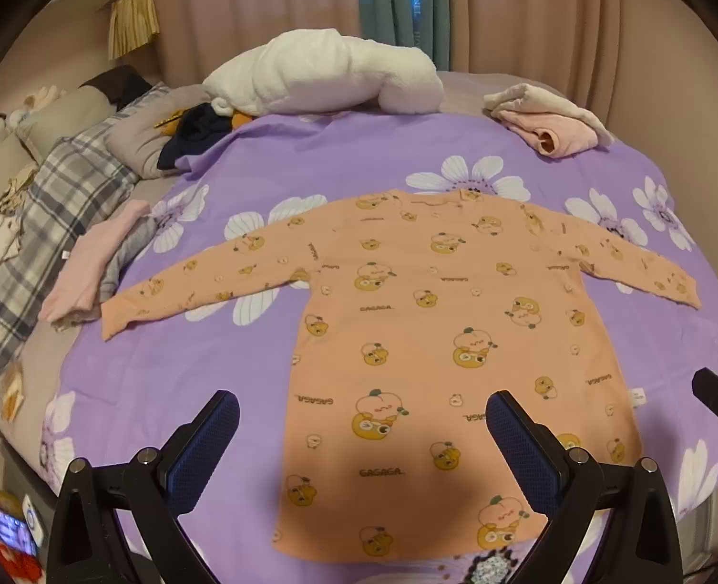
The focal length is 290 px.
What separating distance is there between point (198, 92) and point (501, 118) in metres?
0.97

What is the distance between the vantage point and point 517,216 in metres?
0.40

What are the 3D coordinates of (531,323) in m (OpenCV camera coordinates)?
(0.187, 0.032, 0.280)

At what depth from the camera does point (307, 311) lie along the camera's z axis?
0.31 meters

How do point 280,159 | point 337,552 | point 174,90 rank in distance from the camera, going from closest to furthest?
point 337,552, point 280,159, point 174,90

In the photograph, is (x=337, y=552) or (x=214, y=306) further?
(x=214, y=306)

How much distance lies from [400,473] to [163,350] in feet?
0.98

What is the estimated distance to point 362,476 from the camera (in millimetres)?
200

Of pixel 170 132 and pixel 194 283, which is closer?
pixel 194 283

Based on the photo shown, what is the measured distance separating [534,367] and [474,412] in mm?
83

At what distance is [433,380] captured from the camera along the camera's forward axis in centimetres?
25.2

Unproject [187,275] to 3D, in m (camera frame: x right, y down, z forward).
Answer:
(-0.250, -0.027, 0.377)

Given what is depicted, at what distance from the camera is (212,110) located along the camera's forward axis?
0.56 meters

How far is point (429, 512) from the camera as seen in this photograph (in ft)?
0.57

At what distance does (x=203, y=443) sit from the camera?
7.4cm

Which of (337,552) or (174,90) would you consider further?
(174,90)

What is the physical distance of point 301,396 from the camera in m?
0.25

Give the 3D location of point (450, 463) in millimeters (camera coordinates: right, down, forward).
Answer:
(74, 137, 200)

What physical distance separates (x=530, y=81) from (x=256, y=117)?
3.739ft

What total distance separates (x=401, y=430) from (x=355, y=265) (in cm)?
19.9

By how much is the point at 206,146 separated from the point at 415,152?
0.48 m

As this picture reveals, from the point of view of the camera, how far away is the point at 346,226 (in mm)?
403

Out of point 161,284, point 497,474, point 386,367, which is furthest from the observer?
point 161,284
